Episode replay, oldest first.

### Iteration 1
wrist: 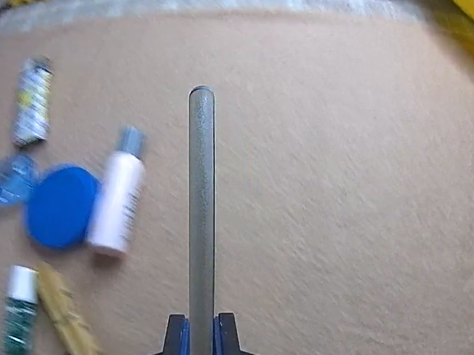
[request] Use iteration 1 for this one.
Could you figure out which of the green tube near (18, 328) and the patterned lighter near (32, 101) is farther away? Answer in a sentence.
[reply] The patterned lighter lies farther out.

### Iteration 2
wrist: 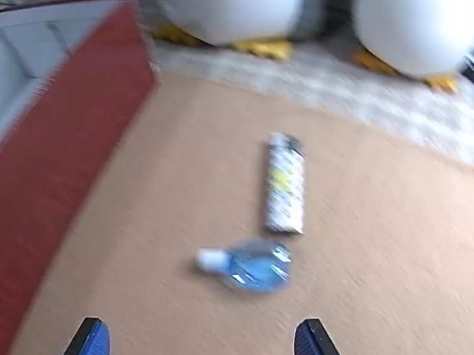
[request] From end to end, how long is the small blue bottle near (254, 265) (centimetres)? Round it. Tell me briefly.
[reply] Approximately 6 centimetres.
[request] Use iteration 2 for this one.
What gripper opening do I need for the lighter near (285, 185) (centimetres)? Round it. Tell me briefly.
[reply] About 3 centimetres across.
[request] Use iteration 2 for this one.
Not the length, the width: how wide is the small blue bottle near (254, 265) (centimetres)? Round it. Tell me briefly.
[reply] The small blue bottle near (254, 265): about 3 centimetres.
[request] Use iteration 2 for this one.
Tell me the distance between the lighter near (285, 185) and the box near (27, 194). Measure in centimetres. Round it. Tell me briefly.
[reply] Approximately 17 centimetres.
